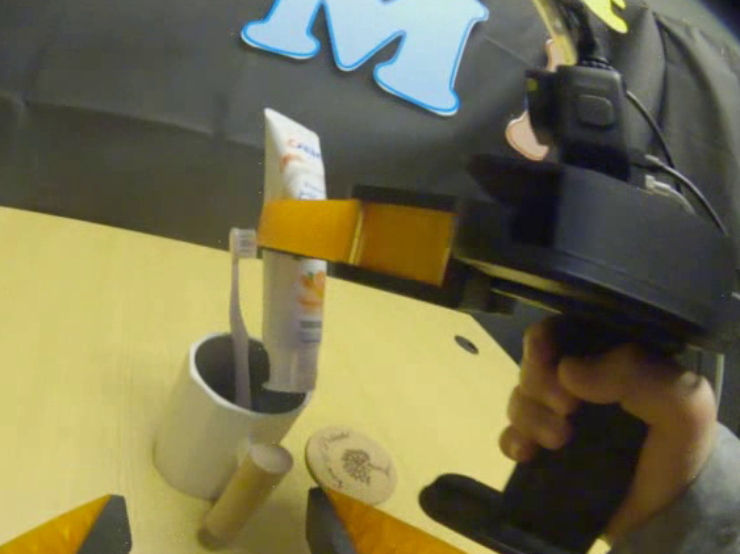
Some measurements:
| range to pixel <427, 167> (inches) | 29.5 |
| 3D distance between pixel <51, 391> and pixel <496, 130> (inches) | 32.6 |
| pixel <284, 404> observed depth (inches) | 10.4 |
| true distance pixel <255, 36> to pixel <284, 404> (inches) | 23.0 |
